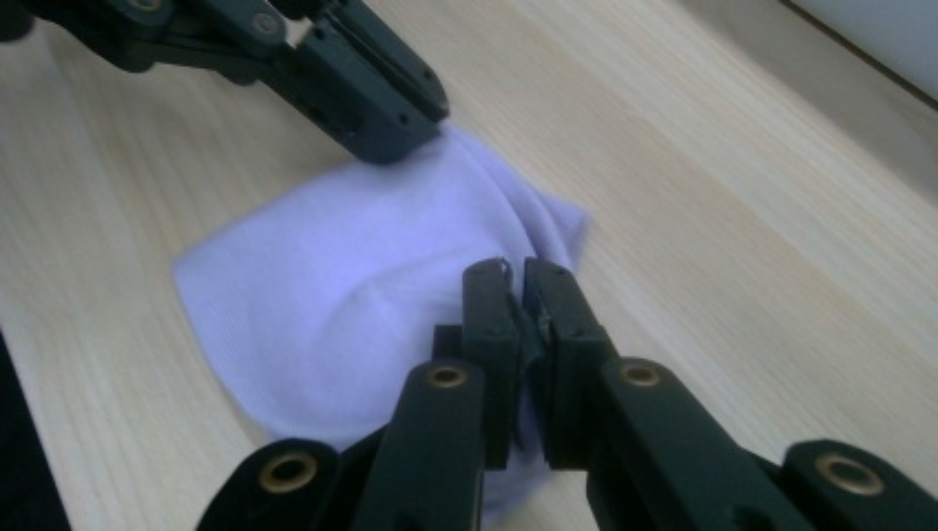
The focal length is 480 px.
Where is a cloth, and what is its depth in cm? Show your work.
Pixel: (321, 286)
Opposite edges: (219, 379), (528, 186)
Span in pixels = √((528 - 219)² + (379 - 186)²) = 364 px
Real span ≈ 8.9 cm
Distance = focal length × real span / span in pixels = 480 × 8.9 / 364 = 11.7 cm
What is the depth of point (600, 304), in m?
0.13
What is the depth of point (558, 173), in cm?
14.7
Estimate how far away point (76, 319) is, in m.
0.13
